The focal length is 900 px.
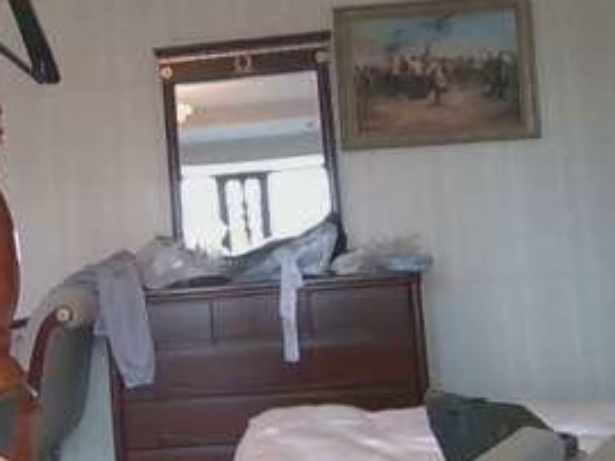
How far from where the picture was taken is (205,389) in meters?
3.29

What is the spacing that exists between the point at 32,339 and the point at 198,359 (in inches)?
24.41

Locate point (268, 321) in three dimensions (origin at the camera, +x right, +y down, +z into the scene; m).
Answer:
(-0.149, 0.332, 3.307)

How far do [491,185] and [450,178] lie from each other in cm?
16.7

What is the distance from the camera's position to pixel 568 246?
3842mm

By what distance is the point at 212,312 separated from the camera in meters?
3.30

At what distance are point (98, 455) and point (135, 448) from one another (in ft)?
1.64

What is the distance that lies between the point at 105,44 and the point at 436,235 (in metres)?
1.64

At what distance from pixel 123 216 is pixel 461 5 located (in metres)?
1.69

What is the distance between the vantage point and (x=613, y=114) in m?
3.87

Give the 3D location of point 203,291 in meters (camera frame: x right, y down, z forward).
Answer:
(-0.392, 0.227, 3.304)

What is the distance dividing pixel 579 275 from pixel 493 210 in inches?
16.99

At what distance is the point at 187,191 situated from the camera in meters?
3.76

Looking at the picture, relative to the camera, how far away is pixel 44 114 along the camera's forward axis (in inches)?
149.77

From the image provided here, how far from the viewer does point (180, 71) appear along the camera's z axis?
12.415 feet

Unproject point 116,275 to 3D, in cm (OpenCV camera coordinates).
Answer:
(-71.6, 17.0, 329.4)

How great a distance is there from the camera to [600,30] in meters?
3.88

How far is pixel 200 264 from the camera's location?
3379mm
